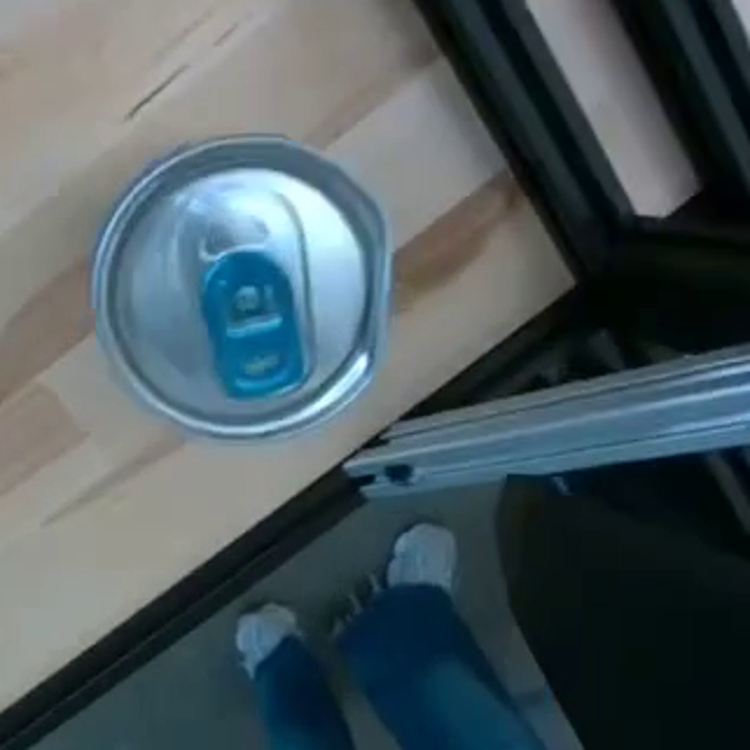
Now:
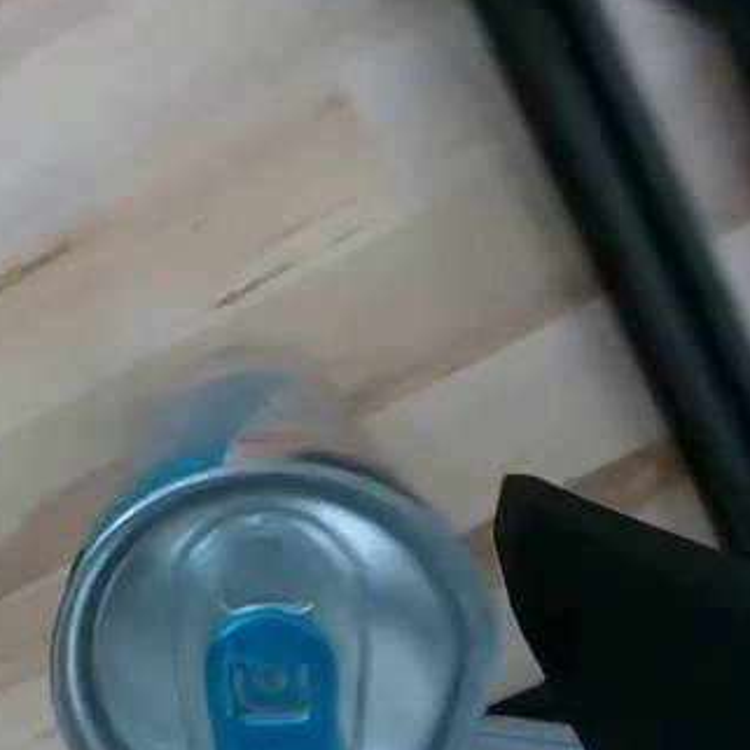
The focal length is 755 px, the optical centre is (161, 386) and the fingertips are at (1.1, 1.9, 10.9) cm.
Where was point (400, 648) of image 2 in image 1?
[328, 258]
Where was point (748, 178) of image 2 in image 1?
out of view
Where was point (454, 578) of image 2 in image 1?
[356, 203]
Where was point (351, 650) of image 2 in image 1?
[296, 267]
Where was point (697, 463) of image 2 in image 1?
[533, 184]
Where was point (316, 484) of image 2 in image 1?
[251, 152]
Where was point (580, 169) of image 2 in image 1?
out of view
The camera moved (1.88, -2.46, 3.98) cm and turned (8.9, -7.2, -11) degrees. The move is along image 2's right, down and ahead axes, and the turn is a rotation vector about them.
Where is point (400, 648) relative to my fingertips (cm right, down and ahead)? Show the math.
In image 1: (328, 258)
Lens distortion: small
Without the rotation = (328, 258) rotated by (-8.9, 7.2, 11) degrees = (439, 418)
Parallax in y = 418 - 648 = -230 px
Pixels from centre = 418 - 386 = 32 px
Depth = (focal length * move down - pixels from centre * move ahead) / parallax = (755 * (-2.46) - 32 * 3.98) / (-230) = (-1857.3 - 127.36) / (-230) = -1984.66 / (-230) = 8.6 cm
Right of the camera = (x - centre x) * depth / focal length = (400 - 161) * 8.6 / 755 = 2.7 cm
Down from the camera = (y - centre y) * depth / focal length = (648 - 386) * 8.6 / 755 = 3.0 cm
Offset = (right, down, depth) - fingertips = (2.7, 3.0, 8.6) - (1.1, 1.9, 10.9) = (1.6, 1.1, -2.3) cm
Would closing now pinch that exact spot? maybe
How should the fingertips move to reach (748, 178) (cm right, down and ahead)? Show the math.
In image 1: out of view, so can't triangulate
Depth ~ 20.2 cm
Right of the camera ~ 16.0 cm
Down from the camera ~ -5.6 cm
Offset = (right, down, depth) - fingertips = (16.0, -5.6, 20.2) - (1.1, 1.9, 10.9) = (14.9, -7.5, 9.3) cm
Would closing now pinch that exact spot? no
